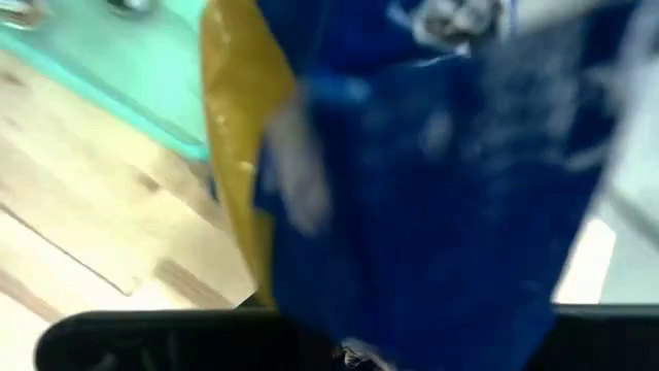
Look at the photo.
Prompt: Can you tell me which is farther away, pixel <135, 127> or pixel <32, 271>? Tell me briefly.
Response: Pixel <135, 127>.

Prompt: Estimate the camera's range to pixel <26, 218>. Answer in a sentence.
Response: It's about 26.7 centimeters away.

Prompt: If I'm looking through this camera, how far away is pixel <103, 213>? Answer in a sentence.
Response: It's about 28.5 centimeters away.

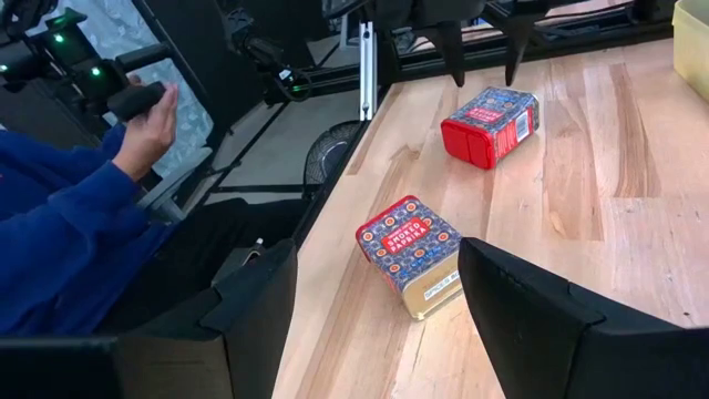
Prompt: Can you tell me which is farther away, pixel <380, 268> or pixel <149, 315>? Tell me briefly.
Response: Pixel <149, 315>.

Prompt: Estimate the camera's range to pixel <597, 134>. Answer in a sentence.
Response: It's about 36.1 centimeters away.

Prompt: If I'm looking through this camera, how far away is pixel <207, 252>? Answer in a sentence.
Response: It's about 72.1 centimeters away.

